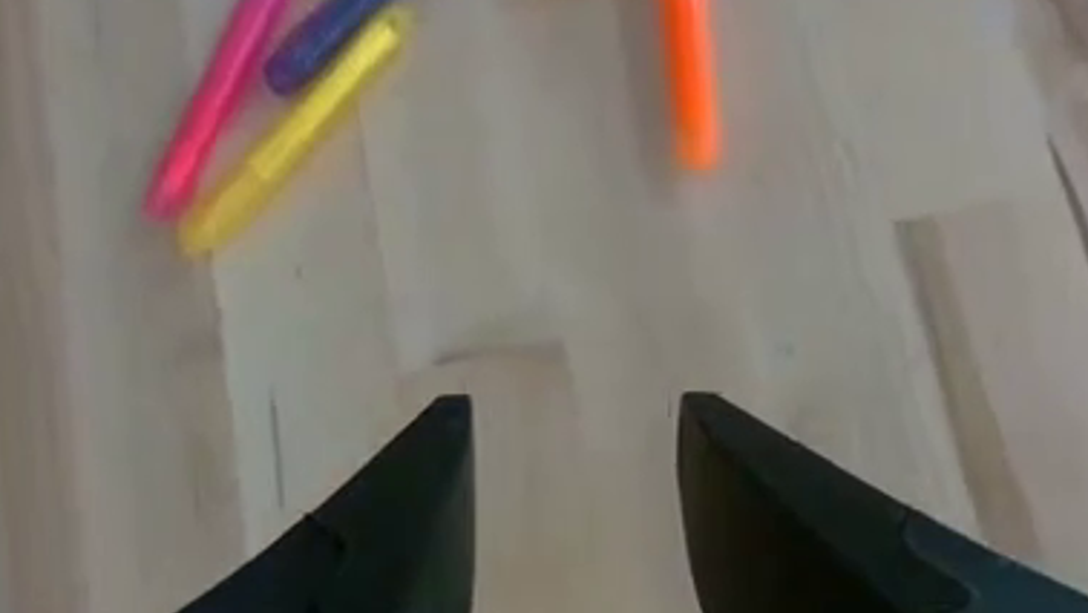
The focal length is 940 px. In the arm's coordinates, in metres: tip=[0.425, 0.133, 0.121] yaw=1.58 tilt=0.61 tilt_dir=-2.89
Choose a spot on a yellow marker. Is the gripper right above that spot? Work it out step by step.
Yellow marker: pixel (225, 214)
Where the gripper would land: (633, 479)
Error right in the image ≈ -0.107 m
Error up in the image ≈ 0.070 m
Image right, in the arm's axes = (cos(yaw), sin(yaw)) = (cos(1.58), sin(1.58)) = (-0.009, 1.000)
Image up, in the arm's axes = (-sin(yaw), cos(yaw)) = (-1.000, -0.009)
Move = error right × image right + error up × image up = -0.107 × (-0.009, 1.000) + 0.070 × (-1.000, -0.009) = (-0.069, -0.108) m
Target = tip + move = (0.425, 0.133) + (-0.069, -0.108) = (0.356, 0.025) m
Distance to move = √((-0.069)² + (-0.108)²) = 0.128 m
Lined up (within 0.02 m)? 0.128 ≥ 0.02, so no
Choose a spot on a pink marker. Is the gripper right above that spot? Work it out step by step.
Pink marker: pixel (251, 30)
Where the gripper would land: (633, 479)
Error right in the image ≈ -0.102 m
Error up in the image ≈ 0.123 m
Image right, in the arm's axes = (cos(yaw), sin(yaw)) = (cos(1.58), sin(1.58)) = (-0.009, 1.000)
Image up, in the arm's axes = (-sin(yaw), cos(yaw)) = (-1.000, -0.009)
Move = error right × image right + error up × image up = -0.102 × (-0.009, 1.000) + 0.123 × (-1.000, -0.009) = (-0.122, -0.103) m
Target = tip + move = (0.425, 0.133) + (-0.122, -0.103) = (0.303, 0.030) m
Distance to move = √((-0.122)² + (-0.103)²) = 0.160 m
Lined up (within 0.02 m)? 0.160 ≥ 0.02, so no
